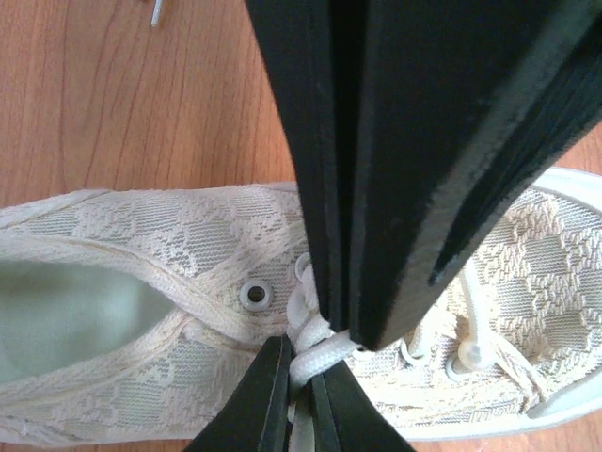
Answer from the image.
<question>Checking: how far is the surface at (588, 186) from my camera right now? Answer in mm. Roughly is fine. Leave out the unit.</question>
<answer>120</answer>
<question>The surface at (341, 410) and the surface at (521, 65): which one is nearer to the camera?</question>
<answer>surface at (521, 65)</answer>
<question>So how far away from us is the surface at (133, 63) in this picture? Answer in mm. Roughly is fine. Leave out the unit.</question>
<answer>177</answer>
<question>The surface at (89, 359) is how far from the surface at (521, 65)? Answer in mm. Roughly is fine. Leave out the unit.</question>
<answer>106</answer>
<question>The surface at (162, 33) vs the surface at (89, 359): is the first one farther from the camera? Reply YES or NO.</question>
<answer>YES</answer>
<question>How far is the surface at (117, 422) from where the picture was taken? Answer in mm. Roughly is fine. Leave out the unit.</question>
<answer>90</answer>
